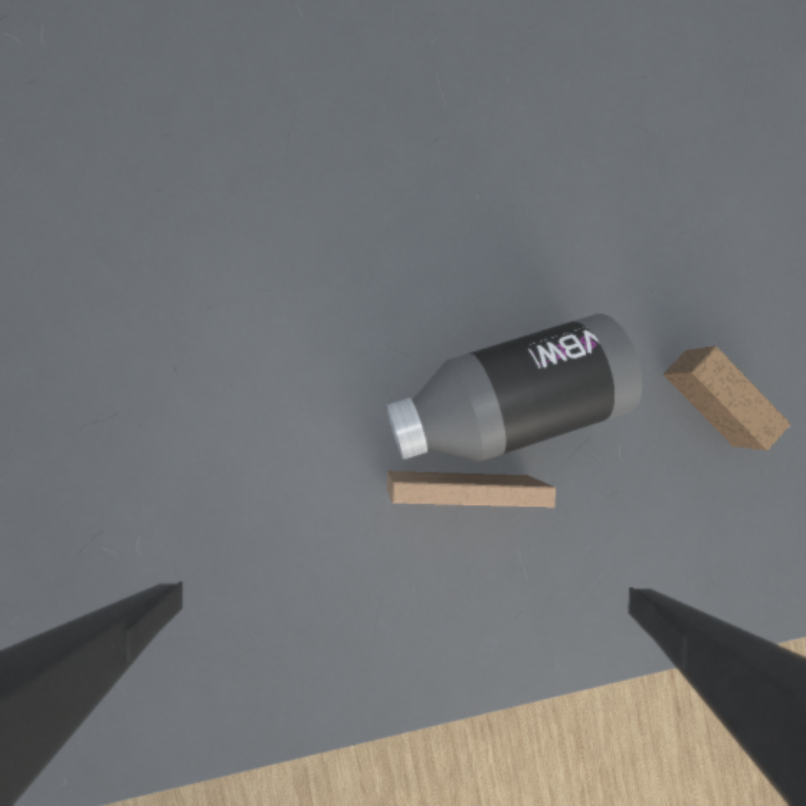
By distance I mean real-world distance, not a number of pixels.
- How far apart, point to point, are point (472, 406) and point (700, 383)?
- ~6 inches
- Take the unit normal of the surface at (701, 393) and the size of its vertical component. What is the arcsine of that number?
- ~1°
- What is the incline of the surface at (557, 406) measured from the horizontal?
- ~21°
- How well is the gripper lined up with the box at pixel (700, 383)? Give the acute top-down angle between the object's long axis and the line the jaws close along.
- ~44°
